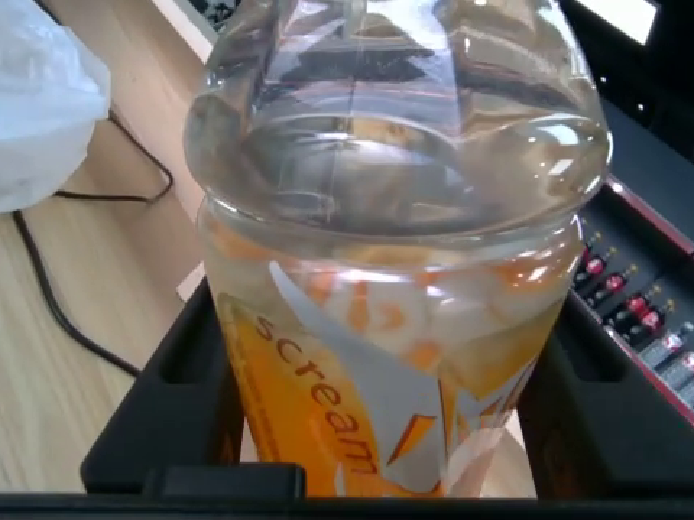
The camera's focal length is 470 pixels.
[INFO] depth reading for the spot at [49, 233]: 0.354 m
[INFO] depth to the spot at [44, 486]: 0.217 m
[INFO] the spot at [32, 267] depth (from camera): 0.314 m
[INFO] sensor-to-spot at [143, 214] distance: 0.486 m
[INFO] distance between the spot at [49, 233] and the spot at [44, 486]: 0.205 m
